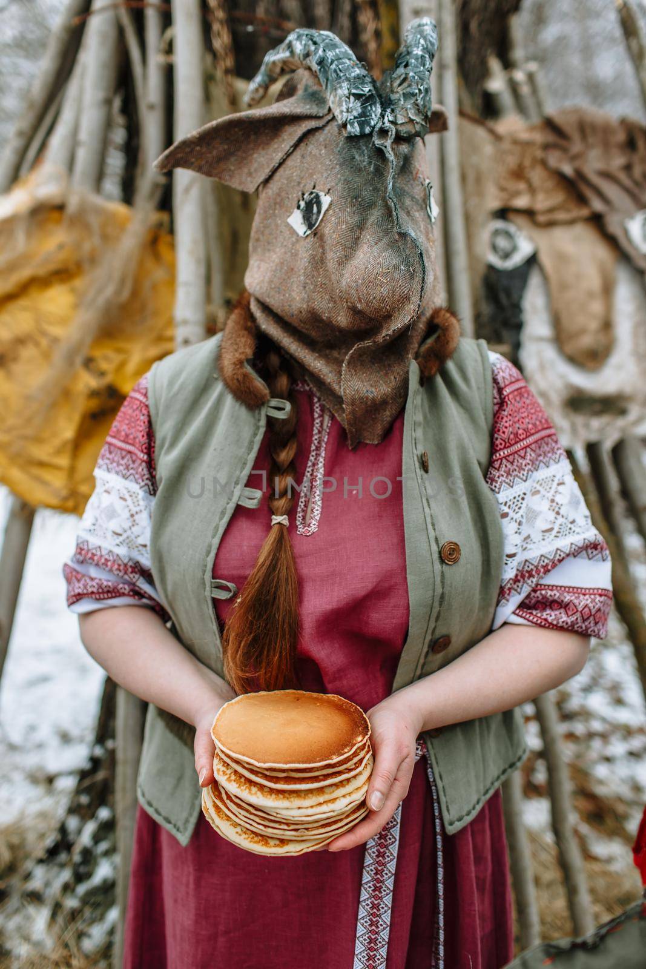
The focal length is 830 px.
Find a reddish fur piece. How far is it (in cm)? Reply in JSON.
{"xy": [239, 355], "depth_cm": 86.3}
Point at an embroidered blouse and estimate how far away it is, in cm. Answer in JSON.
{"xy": [517, 481], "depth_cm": 86.1}
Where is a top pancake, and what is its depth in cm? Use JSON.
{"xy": [289, 729], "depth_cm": 72.1}
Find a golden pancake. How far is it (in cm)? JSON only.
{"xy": [289, 796], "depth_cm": 69.3}
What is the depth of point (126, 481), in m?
0.878
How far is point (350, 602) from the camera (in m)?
0.815
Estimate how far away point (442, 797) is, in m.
0.867
